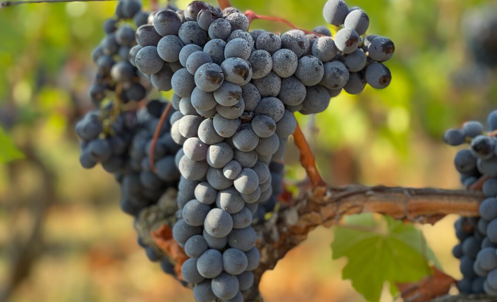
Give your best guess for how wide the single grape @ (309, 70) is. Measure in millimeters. Just about 13 mm.
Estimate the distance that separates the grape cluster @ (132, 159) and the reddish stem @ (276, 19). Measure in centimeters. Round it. Somewhere around 12 cm.
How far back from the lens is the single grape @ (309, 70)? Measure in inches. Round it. 13 in from the camera.
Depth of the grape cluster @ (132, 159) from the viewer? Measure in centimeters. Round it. The camera is 41 cm from the grape cluster @ (132, 159).
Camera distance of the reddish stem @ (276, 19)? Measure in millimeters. Maybe 347 mm.
